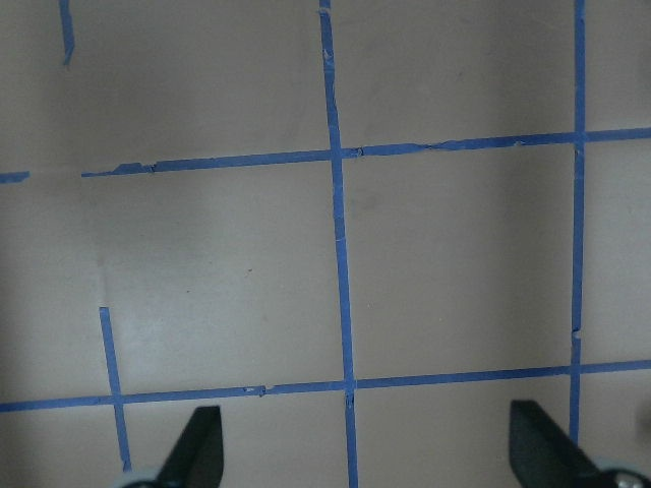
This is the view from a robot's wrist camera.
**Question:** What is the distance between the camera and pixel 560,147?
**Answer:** From where the picture was taken, pixel 560,147 is about 0.461 m away.

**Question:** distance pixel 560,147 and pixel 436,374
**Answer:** The vector from pixel 560,147 to pixel 436,374 has a length of 0.260 m.

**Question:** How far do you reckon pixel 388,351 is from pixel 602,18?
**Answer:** Going straight from pixel 388,351 to pixel 602,18 covers 0.382 m.

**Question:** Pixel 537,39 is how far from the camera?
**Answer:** Pixel 537,39 is at a depth of 0.445 m.

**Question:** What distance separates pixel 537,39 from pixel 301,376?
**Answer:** Pixel 301,376 lies at a distance from pixel 537,39 of about 0.406 m.

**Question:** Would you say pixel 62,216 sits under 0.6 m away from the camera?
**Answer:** Yes.

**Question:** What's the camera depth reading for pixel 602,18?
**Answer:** The distance from the camera to pixel 602,18 is 0.442 m.

